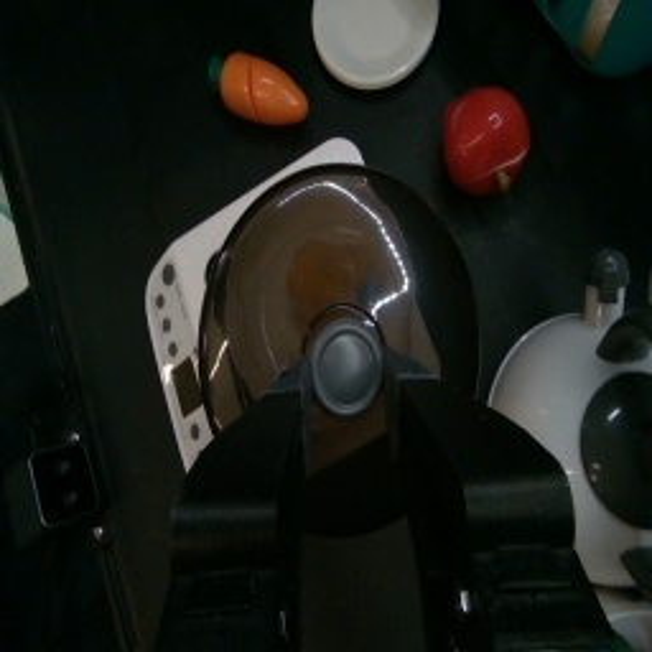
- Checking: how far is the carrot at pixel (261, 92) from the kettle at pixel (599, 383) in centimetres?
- about 26.9 cm
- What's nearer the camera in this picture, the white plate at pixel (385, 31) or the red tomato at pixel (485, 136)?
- the red tomato
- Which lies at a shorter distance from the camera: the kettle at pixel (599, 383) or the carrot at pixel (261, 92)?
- the kettle
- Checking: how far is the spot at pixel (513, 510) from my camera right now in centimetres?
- about 7.1 cm
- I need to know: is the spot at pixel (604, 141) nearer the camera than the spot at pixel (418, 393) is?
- no
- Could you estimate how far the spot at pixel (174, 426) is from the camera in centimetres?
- about 28.1 cm
